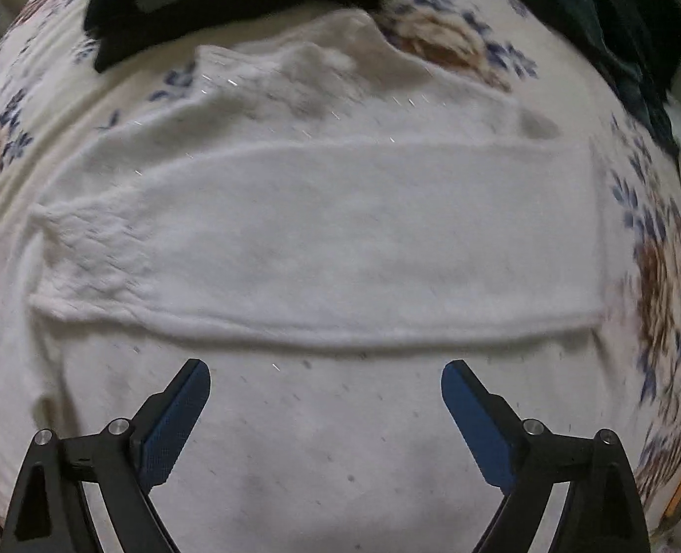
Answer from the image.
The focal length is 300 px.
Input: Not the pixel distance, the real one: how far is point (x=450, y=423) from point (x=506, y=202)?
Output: 16.3 cm
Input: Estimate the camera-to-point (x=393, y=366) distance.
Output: 19.3 cm
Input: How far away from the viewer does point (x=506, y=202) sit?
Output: 19.6 cm
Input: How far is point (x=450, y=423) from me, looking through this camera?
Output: 18.2 cm
